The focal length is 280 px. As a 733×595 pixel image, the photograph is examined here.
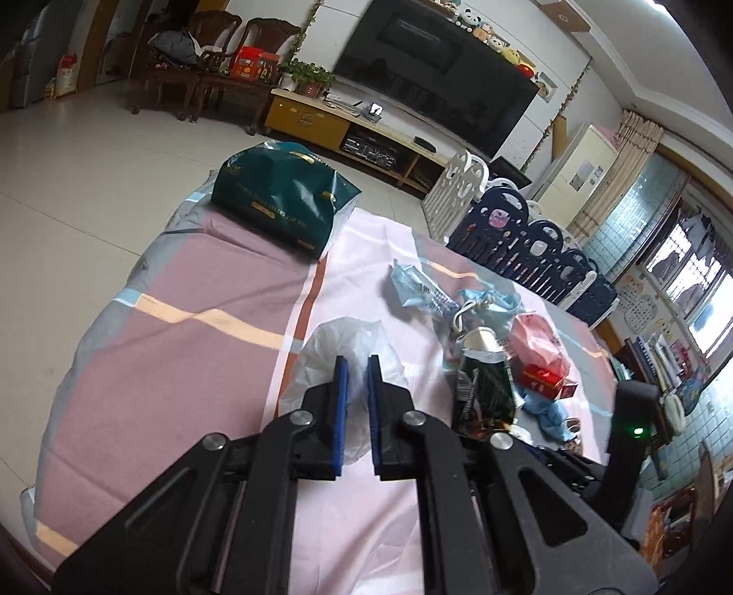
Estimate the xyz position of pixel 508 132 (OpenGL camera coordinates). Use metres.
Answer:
(1.452, 1.536, -2.053)

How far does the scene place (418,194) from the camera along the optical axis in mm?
2261

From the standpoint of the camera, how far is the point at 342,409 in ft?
0.27

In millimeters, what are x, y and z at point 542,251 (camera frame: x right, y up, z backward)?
(1193, 274, -1495)

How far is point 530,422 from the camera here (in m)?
0.28

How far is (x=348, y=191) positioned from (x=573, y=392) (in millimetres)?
420

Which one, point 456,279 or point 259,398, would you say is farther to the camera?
point 456,279

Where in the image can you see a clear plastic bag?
(353, 339)

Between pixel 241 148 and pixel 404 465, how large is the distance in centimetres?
202.3

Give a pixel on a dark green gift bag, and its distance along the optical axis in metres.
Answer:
[280,197], 0.281 metres

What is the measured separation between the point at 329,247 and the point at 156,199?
1150 mm

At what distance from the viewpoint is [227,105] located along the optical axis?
192.1 cm

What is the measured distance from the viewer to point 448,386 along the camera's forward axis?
24.1 cm

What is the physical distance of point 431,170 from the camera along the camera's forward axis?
211.2cm

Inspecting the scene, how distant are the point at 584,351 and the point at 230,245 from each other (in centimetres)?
79.5

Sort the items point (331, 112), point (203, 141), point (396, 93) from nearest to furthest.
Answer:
1. point (203, 141)
2. point (331, 112)
3. point (396, 93)

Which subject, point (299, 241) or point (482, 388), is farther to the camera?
point (299, 241)

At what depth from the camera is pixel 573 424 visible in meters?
0.31

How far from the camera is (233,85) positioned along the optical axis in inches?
59.30
